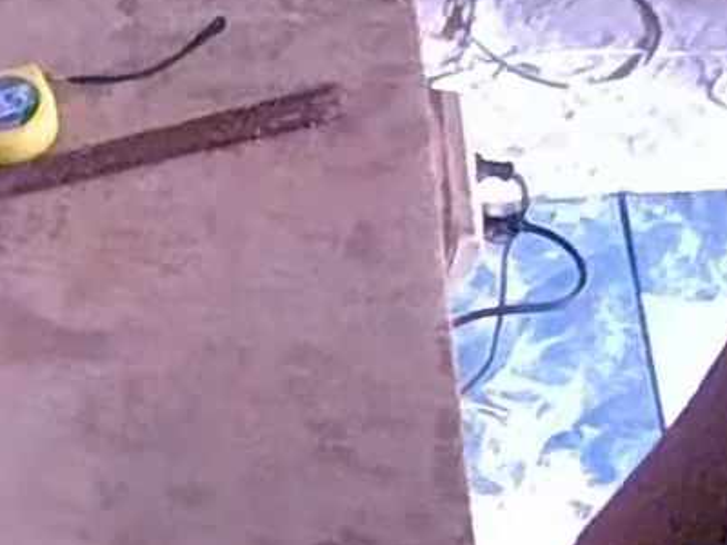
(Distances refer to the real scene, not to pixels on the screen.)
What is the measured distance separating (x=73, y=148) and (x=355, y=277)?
0.209 meters

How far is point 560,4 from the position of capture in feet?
6.294

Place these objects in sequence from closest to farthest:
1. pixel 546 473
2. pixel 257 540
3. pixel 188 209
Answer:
1. pixel 257 540
2. pixel 188 209
3. pixel 546 473

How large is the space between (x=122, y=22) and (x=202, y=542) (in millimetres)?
384

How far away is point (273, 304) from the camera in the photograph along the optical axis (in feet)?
2.548

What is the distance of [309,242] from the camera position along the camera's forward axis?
0.800 metres

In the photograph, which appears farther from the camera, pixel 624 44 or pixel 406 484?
pixel 624 44

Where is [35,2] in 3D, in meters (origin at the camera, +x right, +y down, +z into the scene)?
(-0.234, -0.193, 0.859)

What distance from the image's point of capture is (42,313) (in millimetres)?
755

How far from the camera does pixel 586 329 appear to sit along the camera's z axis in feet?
5.254

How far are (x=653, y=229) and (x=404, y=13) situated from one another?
890 millimetres

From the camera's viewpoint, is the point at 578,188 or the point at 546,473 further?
the point at 578,188

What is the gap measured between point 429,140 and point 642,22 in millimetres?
1167

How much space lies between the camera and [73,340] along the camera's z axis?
0.750 meters

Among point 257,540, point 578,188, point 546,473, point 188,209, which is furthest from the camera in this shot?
point 578,188

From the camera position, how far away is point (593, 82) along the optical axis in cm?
187.0

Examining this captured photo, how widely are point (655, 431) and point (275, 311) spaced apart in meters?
0.934

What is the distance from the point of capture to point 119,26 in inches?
33.91

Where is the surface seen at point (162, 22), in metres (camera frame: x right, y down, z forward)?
(-0.144, -0.178, 0.863)

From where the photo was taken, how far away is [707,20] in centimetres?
190.9

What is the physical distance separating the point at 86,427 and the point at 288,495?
131 millimetres

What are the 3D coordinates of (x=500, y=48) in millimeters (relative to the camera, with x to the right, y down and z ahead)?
(210, -344, 1893)

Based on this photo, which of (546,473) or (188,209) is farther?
(546,473)
